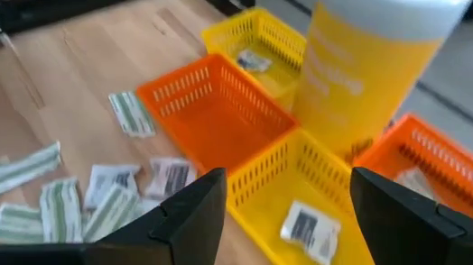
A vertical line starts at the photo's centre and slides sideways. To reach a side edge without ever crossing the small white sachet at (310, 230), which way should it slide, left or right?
Left.
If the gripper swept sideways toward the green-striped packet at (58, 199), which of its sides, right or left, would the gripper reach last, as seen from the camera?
Left.
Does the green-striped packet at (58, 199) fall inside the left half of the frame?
Yes.
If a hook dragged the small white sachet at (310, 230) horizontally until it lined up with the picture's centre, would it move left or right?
Left.
